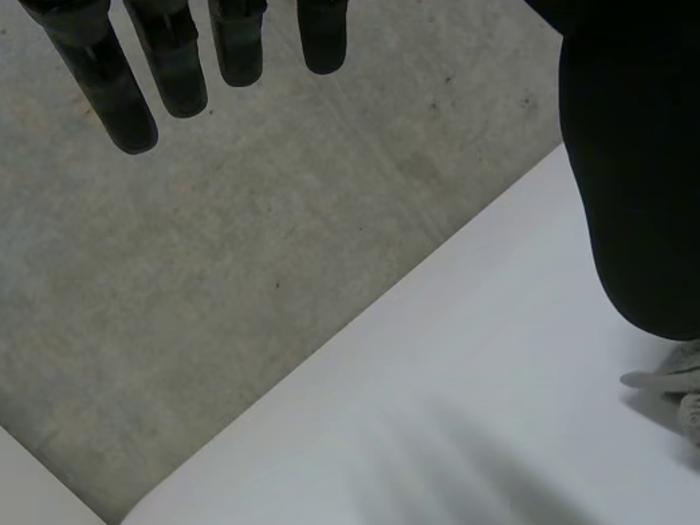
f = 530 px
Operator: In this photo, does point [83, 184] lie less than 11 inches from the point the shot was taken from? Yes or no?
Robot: no
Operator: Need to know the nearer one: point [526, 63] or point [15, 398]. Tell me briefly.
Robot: It looks like point [15, 398] is nearer.
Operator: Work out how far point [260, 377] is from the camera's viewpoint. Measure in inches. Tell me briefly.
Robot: 26.9 inches from the camera.
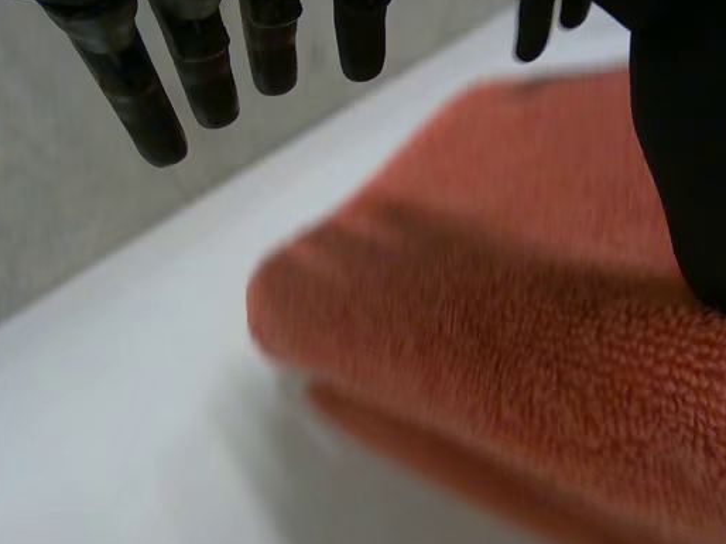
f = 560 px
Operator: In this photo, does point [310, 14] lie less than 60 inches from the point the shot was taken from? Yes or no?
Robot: yes
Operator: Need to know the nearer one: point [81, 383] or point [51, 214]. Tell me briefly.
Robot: It looks like point [81, 383] is nearer.
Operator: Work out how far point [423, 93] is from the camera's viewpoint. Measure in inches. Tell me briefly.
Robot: 28.6 inches from the camera.
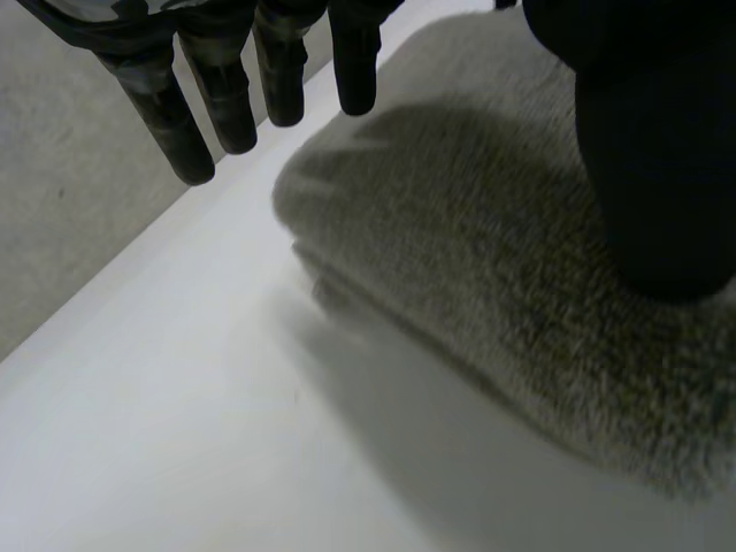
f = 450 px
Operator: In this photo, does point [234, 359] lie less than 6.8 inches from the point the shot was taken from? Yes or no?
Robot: no
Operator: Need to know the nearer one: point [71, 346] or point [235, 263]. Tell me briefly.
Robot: It looks like point [235, 263] is nearer.
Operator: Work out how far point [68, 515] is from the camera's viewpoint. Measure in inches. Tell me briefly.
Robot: 9.4 inches from the camera.
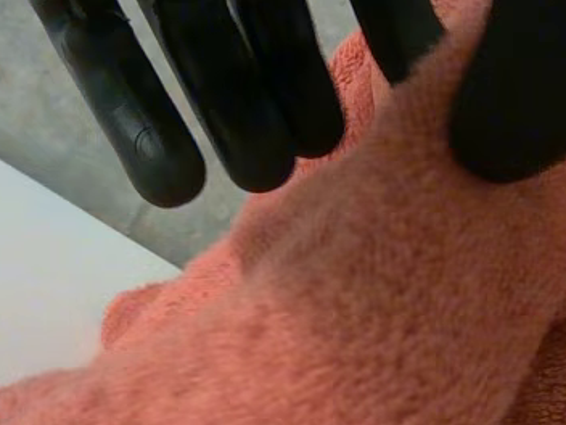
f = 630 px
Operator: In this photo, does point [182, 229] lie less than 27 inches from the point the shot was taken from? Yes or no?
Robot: yes
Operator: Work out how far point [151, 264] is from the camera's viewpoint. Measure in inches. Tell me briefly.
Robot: 18.4 inches from the camera.
